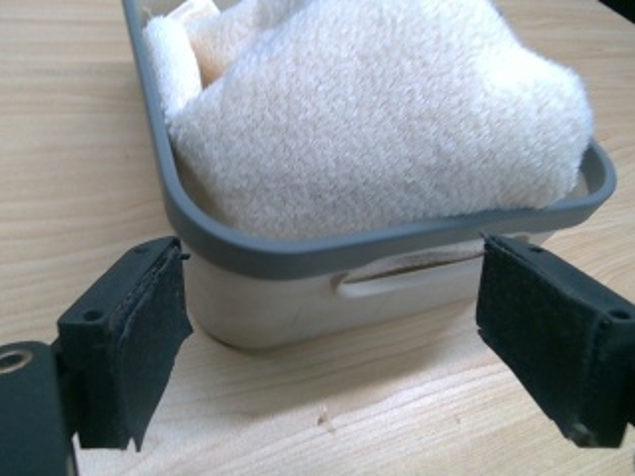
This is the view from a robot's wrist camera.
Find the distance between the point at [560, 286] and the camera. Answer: ~7.9 centimeters
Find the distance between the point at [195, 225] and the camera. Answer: ~12.4 centimeters
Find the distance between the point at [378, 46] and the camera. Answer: ~13.8 centimeters
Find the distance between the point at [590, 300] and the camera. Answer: ~7.4 centimeters
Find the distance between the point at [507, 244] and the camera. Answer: ~9.5 centimeters
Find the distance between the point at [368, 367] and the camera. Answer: ~20.7 centimeters
